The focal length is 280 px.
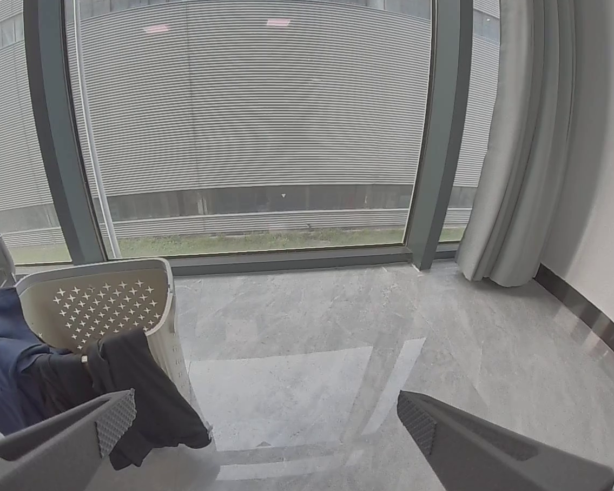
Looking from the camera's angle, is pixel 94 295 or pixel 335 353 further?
pixel 335 353

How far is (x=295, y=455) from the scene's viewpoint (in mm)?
524

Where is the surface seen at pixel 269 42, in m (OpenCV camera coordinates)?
(-0.110, -0.722, 0.868)

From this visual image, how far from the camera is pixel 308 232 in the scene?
125.1 centimetres

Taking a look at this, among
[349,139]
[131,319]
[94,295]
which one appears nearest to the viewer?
[94,295]

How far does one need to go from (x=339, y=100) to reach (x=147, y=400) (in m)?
1.11

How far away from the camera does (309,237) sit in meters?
1.26

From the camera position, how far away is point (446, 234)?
1366 mm

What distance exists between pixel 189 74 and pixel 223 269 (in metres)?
0.77

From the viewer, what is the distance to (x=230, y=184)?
107.1 cm

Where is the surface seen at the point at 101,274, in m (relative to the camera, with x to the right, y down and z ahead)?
(-0.449, 0.063, 0.517)

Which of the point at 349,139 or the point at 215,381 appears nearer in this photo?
the point at 215,381

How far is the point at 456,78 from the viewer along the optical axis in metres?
0.91

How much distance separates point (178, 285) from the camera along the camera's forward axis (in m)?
1.04

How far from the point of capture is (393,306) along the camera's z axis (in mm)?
1031

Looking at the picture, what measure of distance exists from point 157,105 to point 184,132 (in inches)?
5.57

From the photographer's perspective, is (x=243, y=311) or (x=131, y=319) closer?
(x=131, y=319)

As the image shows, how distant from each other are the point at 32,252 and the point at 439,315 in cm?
178.3

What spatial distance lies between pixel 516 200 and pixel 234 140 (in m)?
1.14

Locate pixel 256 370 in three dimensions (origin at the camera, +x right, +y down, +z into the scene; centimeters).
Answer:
(-13.1, 34.6, 72.6)

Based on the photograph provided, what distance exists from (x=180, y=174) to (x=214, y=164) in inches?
5.43

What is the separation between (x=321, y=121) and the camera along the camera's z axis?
1.05 meters

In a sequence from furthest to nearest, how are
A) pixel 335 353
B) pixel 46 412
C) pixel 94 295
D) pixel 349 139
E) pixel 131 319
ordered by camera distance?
pixel 349 139 > pixel 335 353 > pixel 131 319 > pixel 94 295 > pixel 46 412
